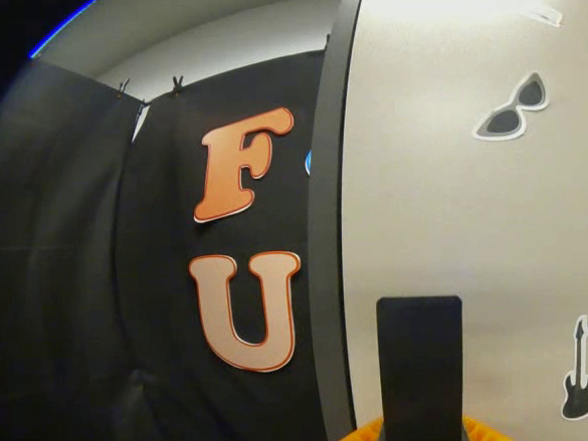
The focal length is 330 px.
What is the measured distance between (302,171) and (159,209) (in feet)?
1.491

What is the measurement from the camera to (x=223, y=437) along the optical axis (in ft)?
2.335

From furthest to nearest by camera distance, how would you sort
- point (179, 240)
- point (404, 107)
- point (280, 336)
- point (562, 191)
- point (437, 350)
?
point (179, 240) > point (280, 336) > point (404, 107) > point (562, 191) > point (437, 350)

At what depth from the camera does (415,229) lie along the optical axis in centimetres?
14.1

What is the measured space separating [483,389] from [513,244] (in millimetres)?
80

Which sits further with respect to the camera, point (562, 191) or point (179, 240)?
point (179, 240)

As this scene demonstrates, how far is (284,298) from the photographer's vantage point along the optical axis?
69.7 cm

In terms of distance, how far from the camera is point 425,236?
139mm

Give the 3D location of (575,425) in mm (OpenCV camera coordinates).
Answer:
(128, 113, 84)

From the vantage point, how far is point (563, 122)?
120 millimetres

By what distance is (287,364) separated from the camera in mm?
669

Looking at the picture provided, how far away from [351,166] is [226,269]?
66.8cm

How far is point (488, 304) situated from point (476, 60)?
154 mm

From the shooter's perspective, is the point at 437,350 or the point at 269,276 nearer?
the point at 437,350

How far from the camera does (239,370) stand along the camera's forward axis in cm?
72.1

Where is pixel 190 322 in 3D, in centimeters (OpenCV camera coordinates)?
(-28.8, 27.9, 80.2)

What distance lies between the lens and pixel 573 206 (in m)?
0.111
